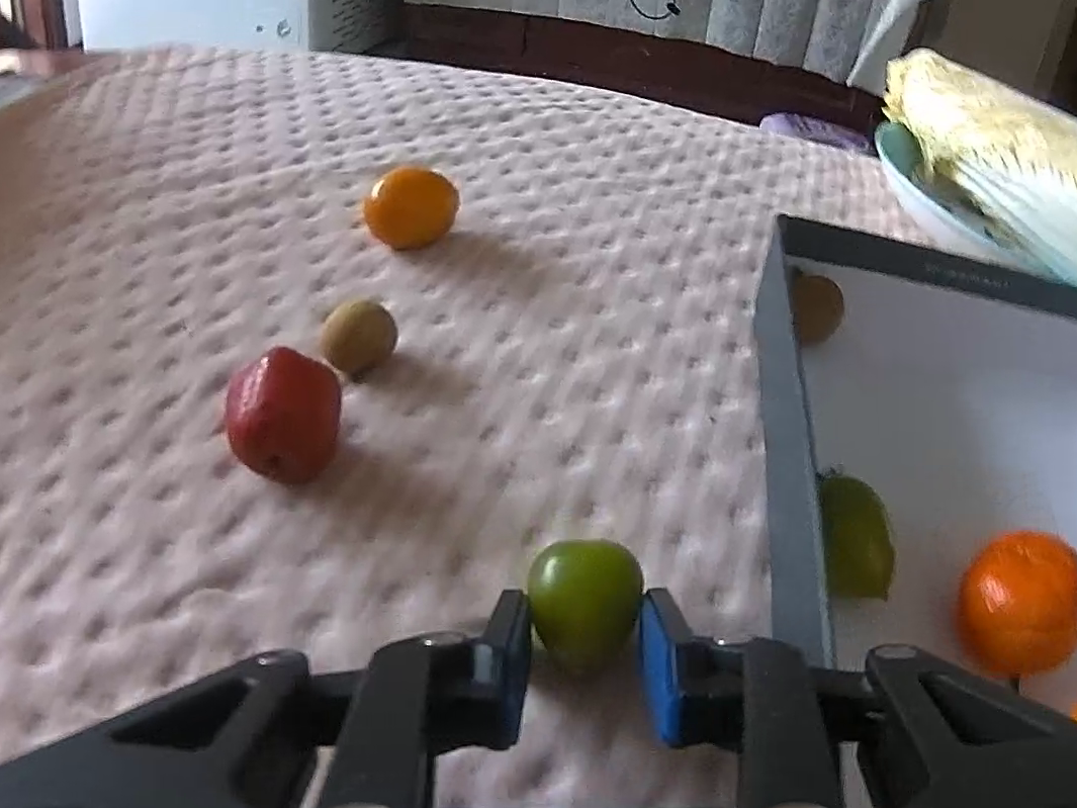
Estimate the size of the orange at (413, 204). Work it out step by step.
Physical size ≈ 3.5 cm
Edge pixels: (386, 246), (436, 171)
Apparent size = √((436 - 386)² + (246 - 171)²) = 90 px
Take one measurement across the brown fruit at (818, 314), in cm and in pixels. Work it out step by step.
Physical size ≈ 2.5 cm
Edge pixels: (814, 275), (822, 343)
Apparent size = √((822 - 814)² + (343 - 275)²) = 68 px
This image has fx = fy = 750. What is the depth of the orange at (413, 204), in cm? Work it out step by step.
Distance = focal length × physical size / apparent size = 750 × 3.5 / 90 = 29.2 cm
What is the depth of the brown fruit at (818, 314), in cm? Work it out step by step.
Distance = focal length × physical size / apparent size = 750 × 2.5 / 68 = 27.6 cm
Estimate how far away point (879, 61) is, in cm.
138.9
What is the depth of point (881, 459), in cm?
22.7
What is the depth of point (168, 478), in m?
0.194
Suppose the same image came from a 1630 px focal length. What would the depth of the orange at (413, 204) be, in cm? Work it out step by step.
Distance = focal length × physical size / apparent size = 1630 × 3.5 / 90 = 63.4 cm
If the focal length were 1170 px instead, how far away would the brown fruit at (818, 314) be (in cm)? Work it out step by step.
Distance = focal length × physical size / apparent size = 1170 × 2.5 / 68 = 43.0 cm
